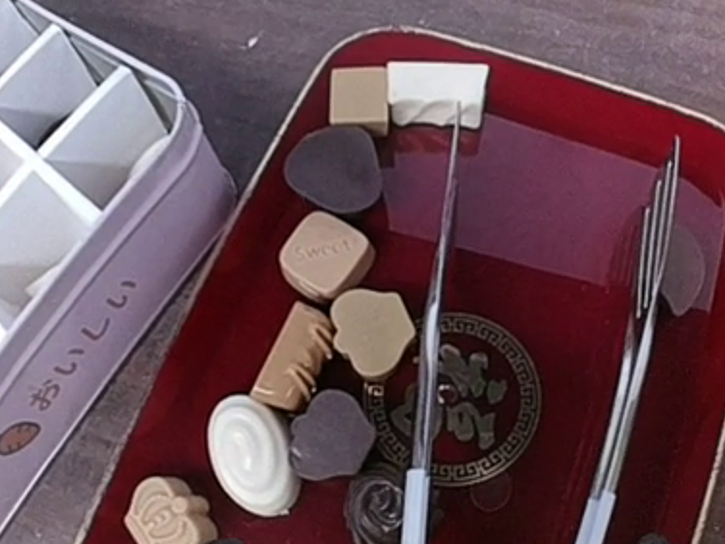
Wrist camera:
Q1. Is there more horizontal room between the red tray at x=567, y=211 and the left edge of the photo than between it and the right edge?
(A) yes (B) no
A1. A

Q2. If an object at the centre and the divided tin at x=8, y=211 were listed from left to right, would the divided tin at x=8, y=211 be listed before or after the centre object?
(A) after (B) before
A2. B

